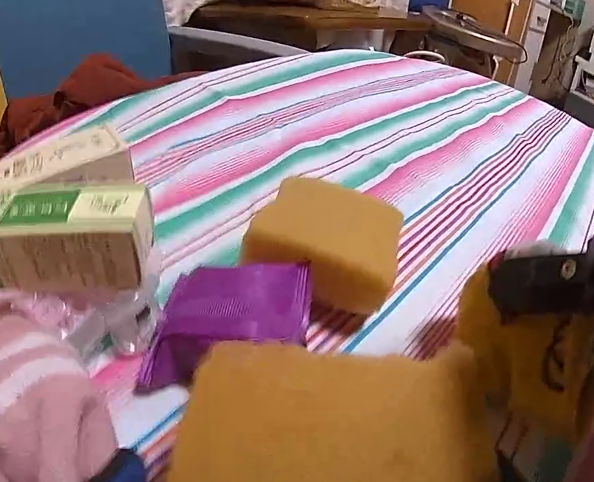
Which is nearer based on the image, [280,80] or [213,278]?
[213,278]

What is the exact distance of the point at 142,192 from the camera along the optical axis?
15.1 centimetres

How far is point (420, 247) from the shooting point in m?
0.22

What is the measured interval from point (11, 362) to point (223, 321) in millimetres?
73

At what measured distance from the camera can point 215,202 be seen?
0.25 meters

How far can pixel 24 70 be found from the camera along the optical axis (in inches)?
25.02

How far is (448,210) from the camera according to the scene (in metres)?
0.26

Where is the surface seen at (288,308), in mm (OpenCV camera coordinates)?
(-3, 24, 148)

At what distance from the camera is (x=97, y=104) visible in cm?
35.6

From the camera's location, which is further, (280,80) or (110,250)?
(280,80)

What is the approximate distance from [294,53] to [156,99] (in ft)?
1.14

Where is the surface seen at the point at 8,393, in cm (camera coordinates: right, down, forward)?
(-8.5, 3.9, 9.5)

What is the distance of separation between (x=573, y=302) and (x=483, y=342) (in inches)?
1.91

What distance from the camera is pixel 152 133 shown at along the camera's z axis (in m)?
0.33

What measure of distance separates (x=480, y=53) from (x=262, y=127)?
1607 millimetres

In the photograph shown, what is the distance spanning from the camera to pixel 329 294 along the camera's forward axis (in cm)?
16.8

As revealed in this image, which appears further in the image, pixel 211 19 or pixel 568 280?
pixel 211 19

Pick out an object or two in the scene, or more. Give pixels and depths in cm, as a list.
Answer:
- big yellow sponge [331, 448]: 8.0 cm
- purple packet [236, 319]: 13.9 cm
- pink striped sock [26, 407]: 9.3 cm
- striped tablecloth [386, 143]: 33.1 cm
